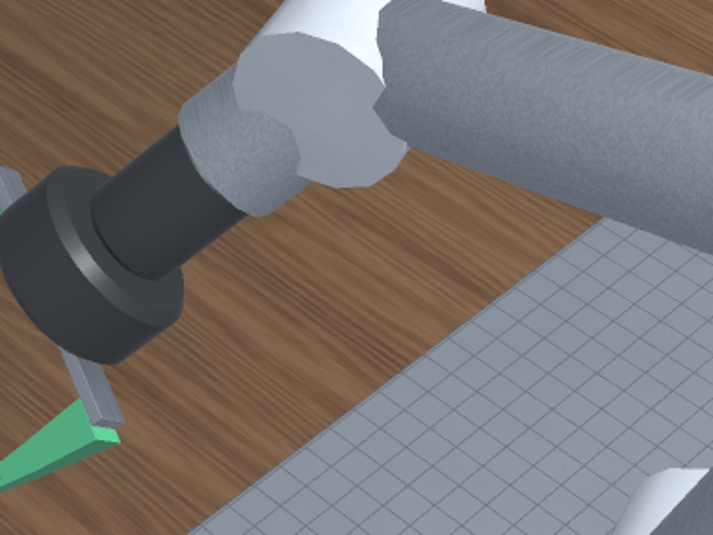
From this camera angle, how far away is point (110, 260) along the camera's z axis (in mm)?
834

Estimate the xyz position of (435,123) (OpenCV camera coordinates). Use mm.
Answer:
(27, -50, 748)

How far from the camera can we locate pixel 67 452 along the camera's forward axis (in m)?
0.845

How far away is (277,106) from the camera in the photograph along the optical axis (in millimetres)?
794

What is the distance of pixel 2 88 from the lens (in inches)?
106.82

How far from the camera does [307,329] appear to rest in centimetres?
241.5

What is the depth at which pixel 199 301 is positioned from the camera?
2.445 metres

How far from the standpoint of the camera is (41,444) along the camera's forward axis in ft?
2.801

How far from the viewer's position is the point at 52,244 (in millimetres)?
824

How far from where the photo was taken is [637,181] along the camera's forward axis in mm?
680
